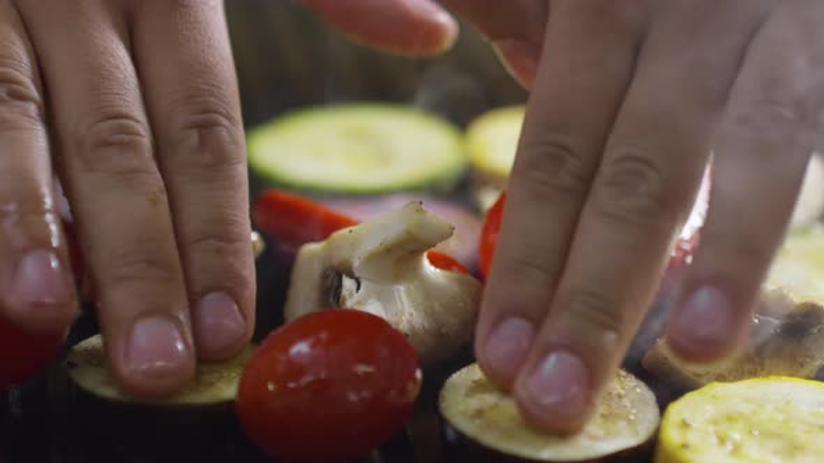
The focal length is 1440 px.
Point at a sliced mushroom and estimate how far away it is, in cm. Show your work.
Position in the image: (390, 281)
Opposite edges: (298, 251), (476, 307)
Size in pixels = √((476 - 298)² + (307 - 251)²) = 187 px
Physical size ≈ 4.4 cm
Depth = focal length × physical size / size in pixels = 1440 × 4.4 / 187 = 33.9 cm
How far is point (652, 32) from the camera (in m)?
0.306
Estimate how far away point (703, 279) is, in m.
0.281
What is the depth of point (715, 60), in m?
0.298
